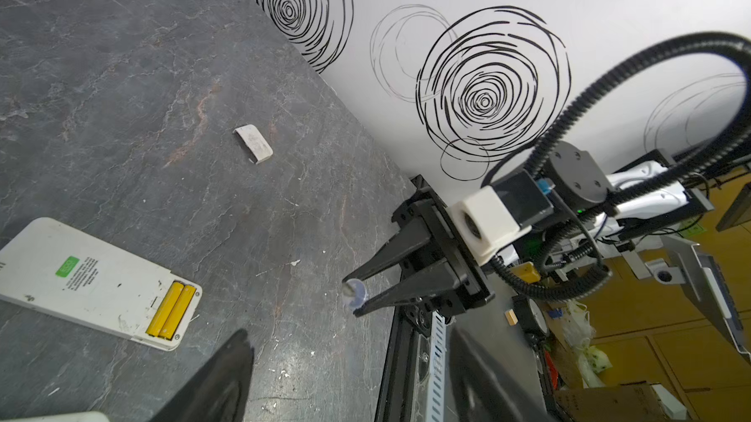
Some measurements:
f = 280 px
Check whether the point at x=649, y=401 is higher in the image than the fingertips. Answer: no
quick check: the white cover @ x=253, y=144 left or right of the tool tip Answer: left
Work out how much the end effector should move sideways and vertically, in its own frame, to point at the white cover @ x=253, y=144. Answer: 5.5 in to the left, then 2.0 in down
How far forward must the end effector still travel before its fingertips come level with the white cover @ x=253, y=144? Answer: 13.0 in
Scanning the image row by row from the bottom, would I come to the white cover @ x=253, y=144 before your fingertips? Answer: no
